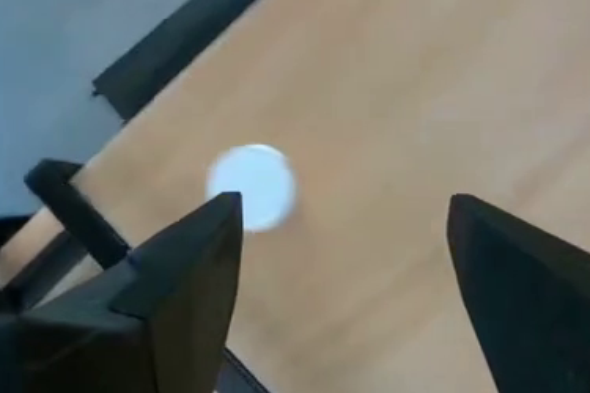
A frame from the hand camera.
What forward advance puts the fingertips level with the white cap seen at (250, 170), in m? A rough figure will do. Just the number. 0.10
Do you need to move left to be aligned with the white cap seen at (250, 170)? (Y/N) Y
